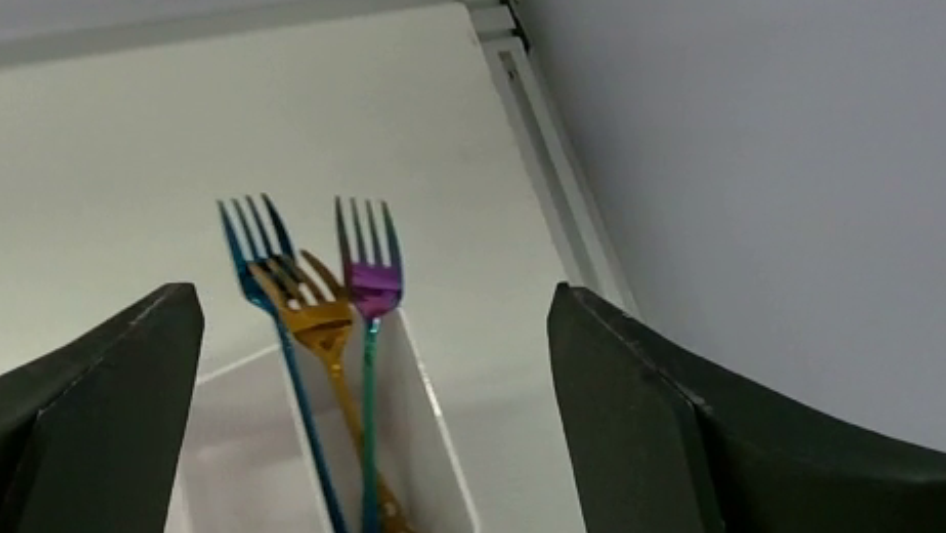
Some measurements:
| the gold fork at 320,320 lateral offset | left: 0.8 inches |
